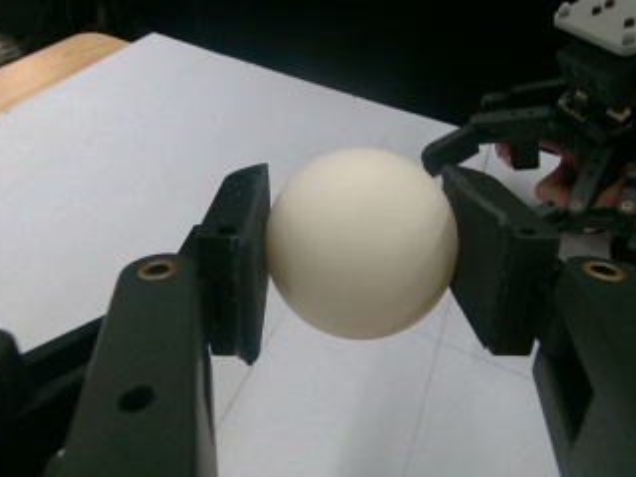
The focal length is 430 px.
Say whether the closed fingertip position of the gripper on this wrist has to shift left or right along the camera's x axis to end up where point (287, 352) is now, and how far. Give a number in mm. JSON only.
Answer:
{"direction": "left", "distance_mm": 24}

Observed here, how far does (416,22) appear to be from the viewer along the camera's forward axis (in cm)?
99.6

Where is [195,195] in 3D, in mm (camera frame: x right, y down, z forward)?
(-91, -32, 324)

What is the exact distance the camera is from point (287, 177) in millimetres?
351

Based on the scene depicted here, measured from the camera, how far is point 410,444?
0.215 meters

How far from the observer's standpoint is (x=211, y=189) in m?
0.330

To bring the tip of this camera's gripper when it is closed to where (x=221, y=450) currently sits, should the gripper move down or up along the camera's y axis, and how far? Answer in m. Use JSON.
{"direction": "down", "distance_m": 0.105}

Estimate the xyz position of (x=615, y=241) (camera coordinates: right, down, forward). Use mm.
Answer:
(245, 2, 348)

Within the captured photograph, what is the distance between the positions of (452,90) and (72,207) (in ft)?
3.148

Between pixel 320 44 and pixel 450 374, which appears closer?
pixel 450 374

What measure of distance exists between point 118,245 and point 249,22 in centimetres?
116.8

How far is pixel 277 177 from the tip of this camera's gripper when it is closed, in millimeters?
249

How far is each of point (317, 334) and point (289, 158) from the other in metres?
0.173

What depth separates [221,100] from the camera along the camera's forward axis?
42.0 centimetres

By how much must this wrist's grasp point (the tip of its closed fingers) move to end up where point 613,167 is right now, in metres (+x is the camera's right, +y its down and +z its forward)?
(0.156, -0.034, 0.125)

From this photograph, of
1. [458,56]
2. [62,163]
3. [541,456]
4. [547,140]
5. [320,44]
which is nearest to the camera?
[541,456]

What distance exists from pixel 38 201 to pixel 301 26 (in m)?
1.047

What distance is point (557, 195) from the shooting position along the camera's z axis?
0.263 meters

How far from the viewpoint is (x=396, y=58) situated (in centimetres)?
107.4

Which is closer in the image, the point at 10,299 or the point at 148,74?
the point at 10,299

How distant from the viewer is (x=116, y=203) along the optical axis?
30.9 centimetres

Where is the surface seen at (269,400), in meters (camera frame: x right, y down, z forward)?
(-0.025, 0.084, 0.223)

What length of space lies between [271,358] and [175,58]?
367 millimetres

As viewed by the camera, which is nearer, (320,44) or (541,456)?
(541,456)

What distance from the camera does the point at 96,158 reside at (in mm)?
341

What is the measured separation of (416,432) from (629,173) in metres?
0.174

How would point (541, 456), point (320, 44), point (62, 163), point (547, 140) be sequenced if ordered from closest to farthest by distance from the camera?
point (541, 456) < point (547, 140) < point (62, 163) < point (320, 44)
